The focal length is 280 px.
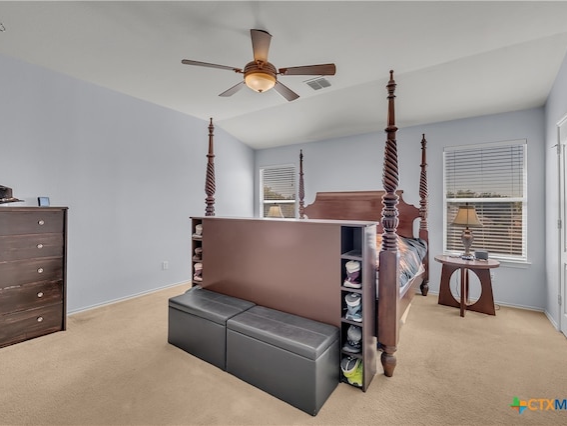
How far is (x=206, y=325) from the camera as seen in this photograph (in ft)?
7.25

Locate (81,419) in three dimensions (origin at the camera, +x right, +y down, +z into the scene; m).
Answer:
(-1.20, 1.23, 1.61)

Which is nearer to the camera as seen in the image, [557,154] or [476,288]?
[557,154]

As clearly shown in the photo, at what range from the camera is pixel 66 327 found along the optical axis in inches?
110

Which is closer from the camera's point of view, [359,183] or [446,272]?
[446,272]

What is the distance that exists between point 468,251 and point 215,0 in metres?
3.79

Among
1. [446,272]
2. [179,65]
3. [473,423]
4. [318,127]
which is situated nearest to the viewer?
[473,423]

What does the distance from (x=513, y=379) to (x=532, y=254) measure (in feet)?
7.11

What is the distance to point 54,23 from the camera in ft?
7.40

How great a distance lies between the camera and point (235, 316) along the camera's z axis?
2.12 metres

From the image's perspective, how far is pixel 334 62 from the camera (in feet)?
9.33

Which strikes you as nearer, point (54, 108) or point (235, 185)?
point (54, 108)

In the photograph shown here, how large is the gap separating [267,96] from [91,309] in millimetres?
3513

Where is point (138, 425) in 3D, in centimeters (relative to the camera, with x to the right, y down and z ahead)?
(-84, 123, 158)

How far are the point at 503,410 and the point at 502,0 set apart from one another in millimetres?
2792

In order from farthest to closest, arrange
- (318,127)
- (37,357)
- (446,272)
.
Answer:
(318,127), (446,272), (37,357)

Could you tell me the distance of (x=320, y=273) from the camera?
2056mm

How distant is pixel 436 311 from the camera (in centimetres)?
345

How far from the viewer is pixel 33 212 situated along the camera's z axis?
259 cm

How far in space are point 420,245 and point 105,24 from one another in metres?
4.20

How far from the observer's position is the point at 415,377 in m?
2.09

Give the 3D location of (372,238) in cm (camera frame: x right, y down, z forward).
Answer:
(65, 19, 204)

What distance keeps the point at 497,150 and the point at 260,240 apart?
3503 mm
